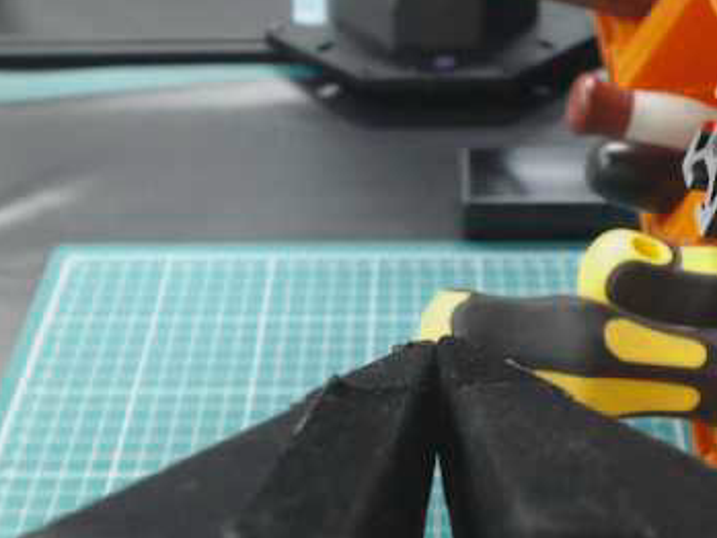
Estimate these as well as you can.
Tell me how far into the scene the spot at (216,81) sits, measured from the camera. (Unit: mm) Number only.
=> 723
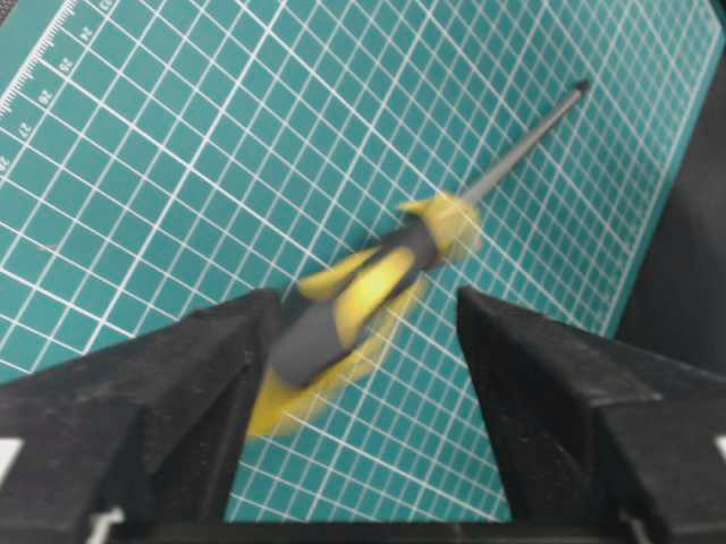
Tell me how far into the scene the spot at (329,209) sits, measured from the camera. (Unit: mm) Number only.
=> 241
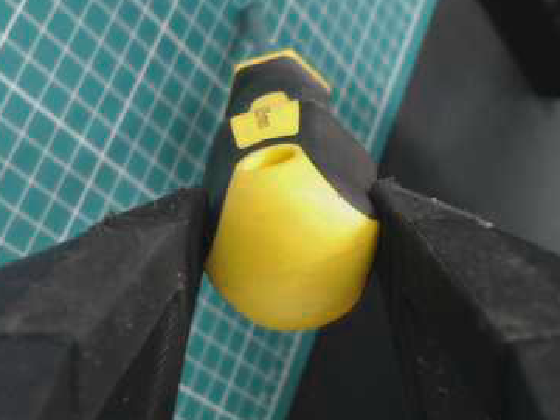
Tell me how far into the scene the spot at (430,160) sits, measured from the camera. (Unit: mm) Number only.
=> 482
